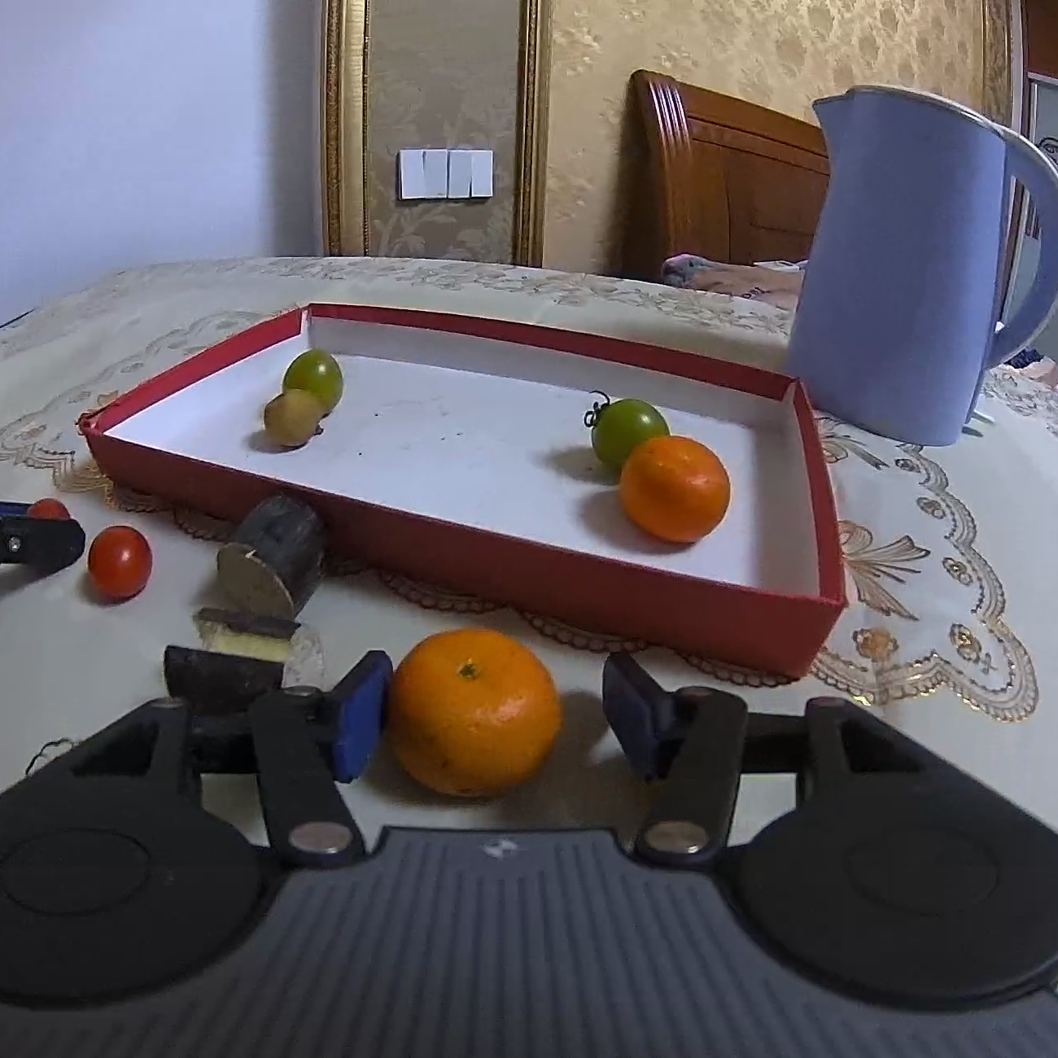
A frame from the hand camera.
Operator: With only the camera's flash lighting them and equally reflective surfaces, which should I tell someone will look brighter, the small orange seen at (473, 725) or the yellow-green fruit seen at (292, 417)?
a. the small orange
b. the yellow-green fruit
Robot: a. the small orange
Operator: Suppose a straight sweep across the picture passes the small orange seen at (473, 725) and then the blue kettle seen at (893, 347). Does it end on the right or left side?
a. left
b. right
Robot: b. right
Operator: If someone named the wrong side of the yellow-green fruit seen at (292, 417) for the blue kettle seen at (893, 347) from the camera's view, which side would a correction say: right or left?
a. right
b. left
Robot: a. right
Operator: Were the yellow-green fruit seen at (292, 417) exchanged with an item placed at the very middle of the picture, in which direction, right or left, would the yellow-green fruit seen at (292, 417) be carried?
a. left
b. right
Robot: b. right
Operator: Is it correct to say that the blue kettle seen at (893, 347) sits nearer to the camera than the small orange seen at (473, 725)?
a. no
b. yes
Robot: a. no
